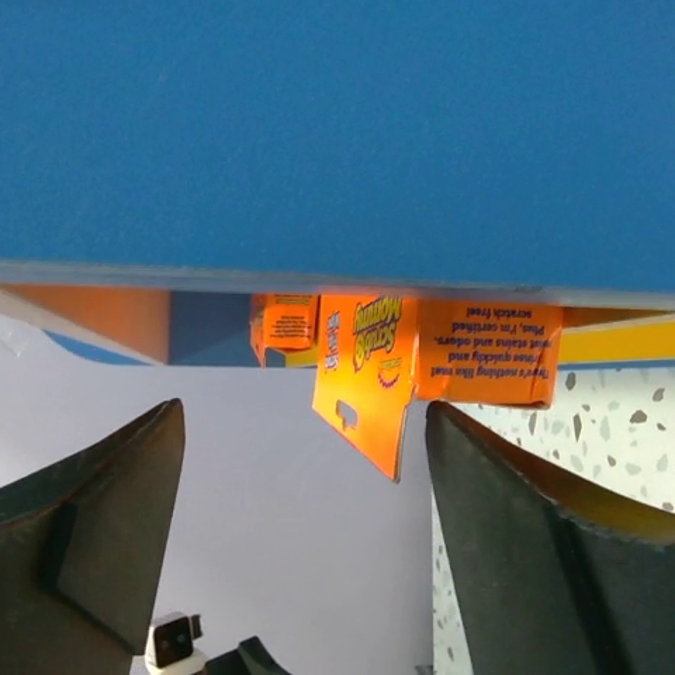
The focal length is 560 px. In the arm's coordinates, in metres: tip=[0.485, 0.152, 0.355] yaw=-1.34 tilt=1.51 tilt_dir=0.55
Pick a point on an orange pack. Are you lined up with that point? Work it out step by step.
Orange pack: pixel (390, 350)
Going straight down, the gripper lands at: (378, 416)
Gap right in the picture ≈ 0.013 m
Gap up in the picture ≈ 0.014 m
Picture right, in the arm's axes = (cos(yaw), sin(yaw)) = (cos(-1.34), sin(-1.34)) = (0.229, -0.973)
Picture up, in the arm's axes = (-sin(yaw), cos(yaw)) = (0.973, 0.229)
Move = gap right × picture right + gap up × picture up = 0.013 × (0.229, -0.973) + 0.014 × (0.973, 0.229) = (0.017, -0.009) m
Goal = tip + move = (0.485, 0.152) + (0.017, -0.009) = (0.502, 0.143) m
Length of the move = √(0.017² + (-0.009)²) = 0.019 m
Lined up (within 0.02 m)? 0.019 < 0.02, so yes
